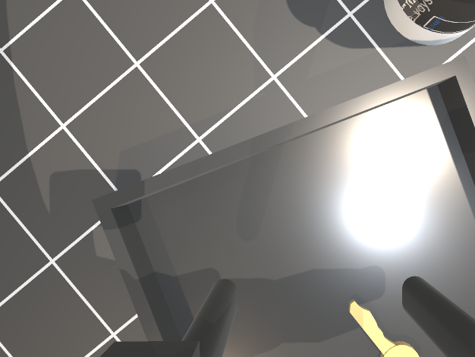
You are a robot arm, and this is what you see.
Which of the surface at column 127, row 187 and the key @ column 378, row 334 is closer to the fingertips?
The key @ column 378, row 334.
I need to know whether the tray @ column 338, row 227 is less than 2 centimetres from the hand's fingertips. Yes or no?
No.
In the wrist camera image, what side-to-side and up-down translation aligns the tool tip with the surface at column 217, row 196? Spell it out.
Five centimetres left, then four centimetres up.
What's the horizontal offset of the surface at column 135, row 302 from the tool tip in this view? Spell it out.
Eight centimetres left.
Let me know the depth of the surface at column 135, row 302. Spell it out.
Fifteen centimetres.
